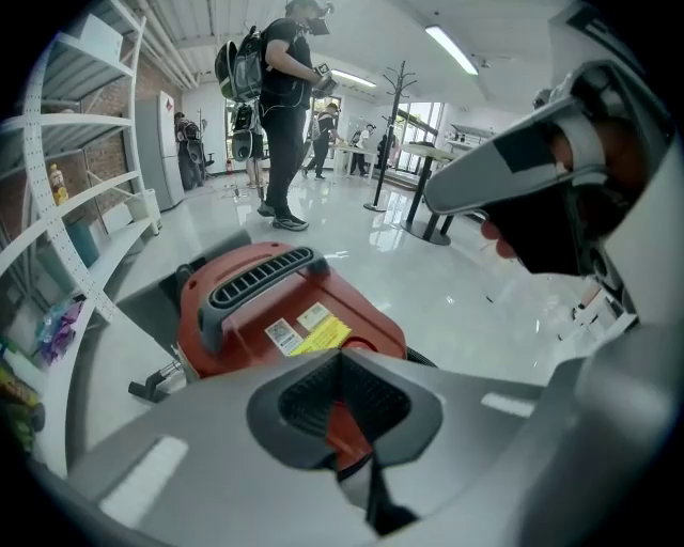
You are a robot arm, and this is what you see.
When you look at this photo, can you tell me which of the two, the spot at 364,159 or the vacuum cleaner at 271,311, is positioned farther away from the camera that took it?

spot at 364,159

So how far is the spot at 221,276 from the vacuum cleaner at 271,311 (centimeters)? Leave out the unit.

7.4

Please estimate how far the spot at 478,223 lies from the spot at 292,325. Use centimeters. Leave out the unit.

372.7

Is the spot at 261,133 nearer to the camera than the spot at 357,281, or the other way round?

spot at 357,281

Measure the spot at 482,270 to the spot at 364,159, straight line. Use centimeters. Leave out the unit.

432.8

